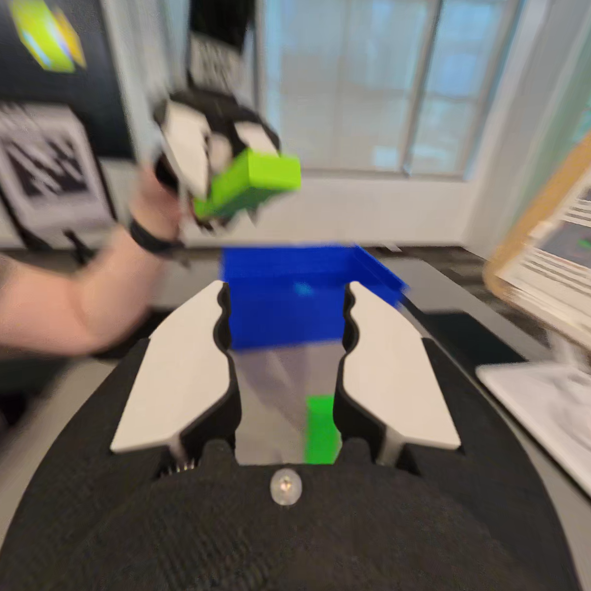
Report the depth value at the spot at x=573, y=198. roughly 31.2 cm
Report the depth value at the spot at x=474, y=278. roughly 256.0 cm
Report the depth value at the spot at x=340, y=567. roughly 4.1 cm
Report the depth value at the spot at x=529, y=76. roughly 253.9 cm
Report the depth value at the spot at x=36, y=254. roughly 242.3 cm
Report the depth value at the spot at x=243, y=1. roughly 19.4 cm
